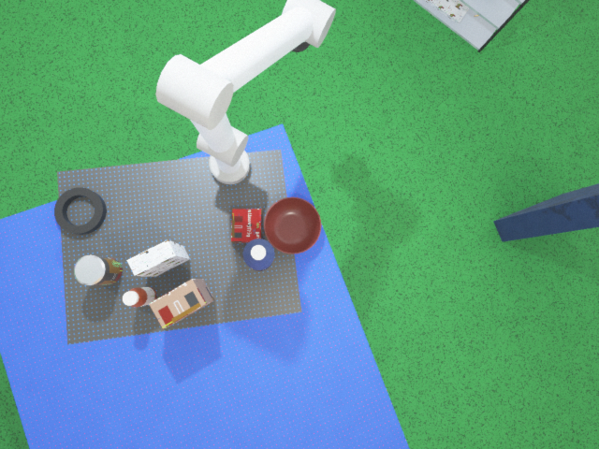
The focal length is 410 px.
> Checking: how far is the bottle located at (139, 296) from my camera right now, in metres?
0.9 m
> how far is it the bottle located at (139, 296) to pixel (270, 78)
(in metres)
1.3 m
> Less than 2 m between the lens and the bowl located at (292, 225)? (Y/N)
Y
> I'm trying to figure out if pixel (234, 104) or pixel (64, 212) is closer to the camera. Which?
pixel (64, 212)
> Estimate the true distance between the bowl located at (292, 225) and the box located at (158, 259). (in metres)
0.4 m
> Measure how far pixel (460, 23) and pixel (64, 212) are from each other. (in metres)
1.9 m
